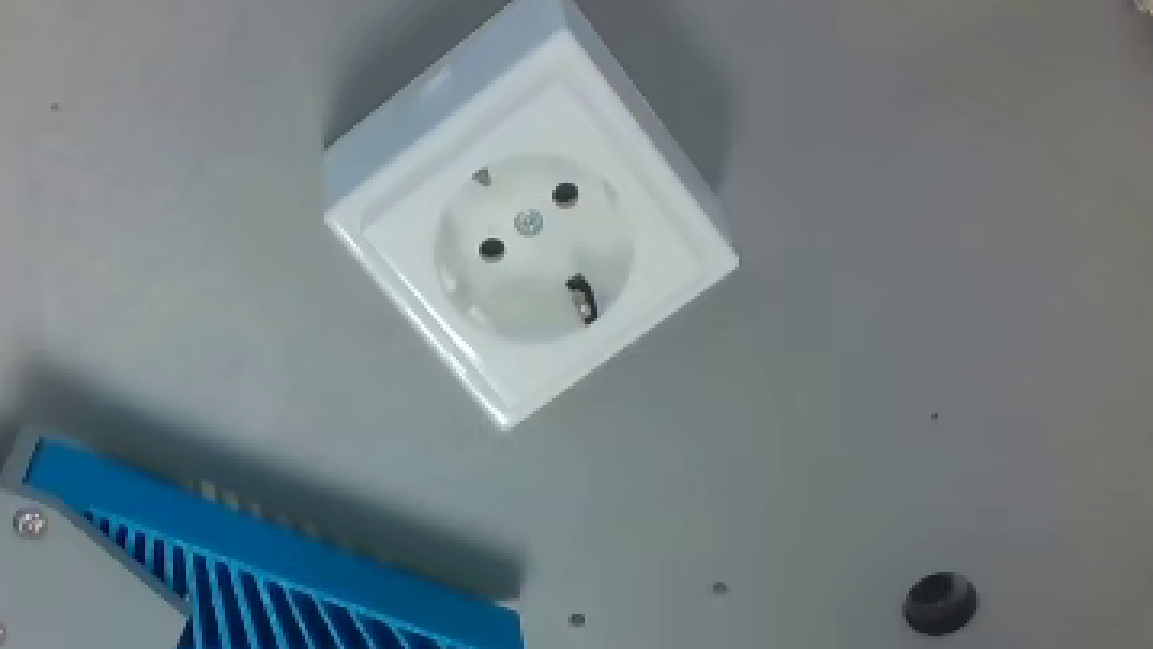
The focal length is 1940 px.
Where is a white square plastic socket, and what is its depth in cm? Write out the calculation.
Location: (521, 200)
Edges: (423, 76), (621, 345)
Span in the image = sqrt((621 - 423)^2 + (345 - 76)^2) = 334 px
True span: about 6.9 cm
Depth = focal length * true span / span in the image = 1940 * 6.9 / 334 = 40.1 cm
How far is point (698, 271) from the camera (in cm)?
39.0
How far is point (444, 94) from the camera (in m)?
0.39
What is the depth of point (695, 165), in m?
0.43
